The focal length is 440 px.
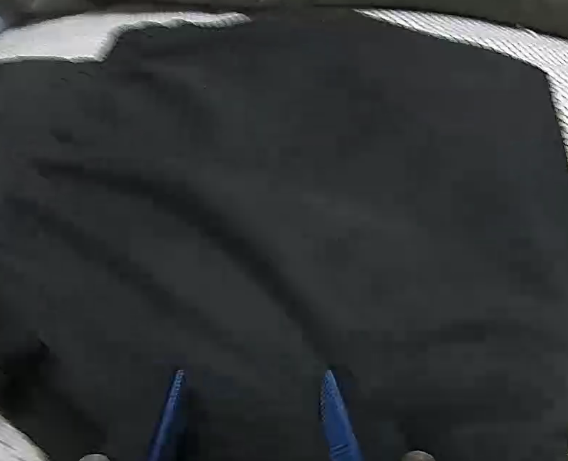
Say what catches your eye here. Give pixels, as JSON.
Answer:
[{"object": "black fabric pants", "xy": [267, 208]}]

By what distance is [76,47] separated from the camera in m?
0.453

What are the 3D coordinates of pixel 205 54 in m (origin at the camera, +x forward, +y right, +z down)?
(0.236, -0.043, -0.102)

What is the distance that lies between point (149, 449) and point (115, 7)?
66.7cm

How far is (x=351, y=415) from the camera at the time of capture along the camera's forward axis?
8.5 cm

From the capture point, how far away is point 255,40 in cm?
23.8

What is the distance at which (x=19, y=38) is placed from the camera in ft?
1.848

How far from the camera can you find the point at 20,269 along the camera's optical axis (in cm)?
14.5

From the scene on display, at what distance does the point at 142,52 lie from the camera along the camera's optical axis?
9.84 inches

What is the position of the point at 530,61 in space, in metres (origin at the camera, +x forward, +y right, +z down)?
(0.337, 0.226, -0.158)

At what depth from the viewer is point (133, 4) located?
0.562m

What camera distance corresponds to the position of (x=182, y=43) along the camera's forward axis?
247mm
